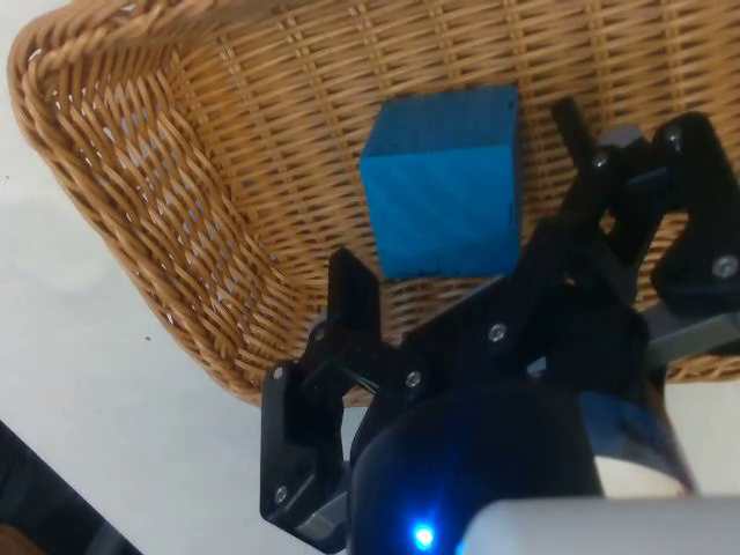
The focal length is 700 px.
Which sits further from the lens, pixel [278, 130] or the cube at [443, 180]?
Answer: Pixel [278, 130].
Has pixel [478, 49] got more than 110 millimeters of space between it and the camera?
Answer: Yes.
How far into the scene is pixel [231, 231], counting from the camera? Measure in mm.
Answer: Roughly 320 millimeters.
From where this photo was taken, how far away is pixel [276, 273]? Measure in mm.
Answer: Roughly 338 millimeters.
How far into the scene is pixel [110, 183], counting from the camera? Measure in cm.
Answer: Roughly 27.1 centimeters.
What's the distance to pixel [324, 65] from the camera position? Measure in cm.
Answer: Roughly 27.0 centimeters.
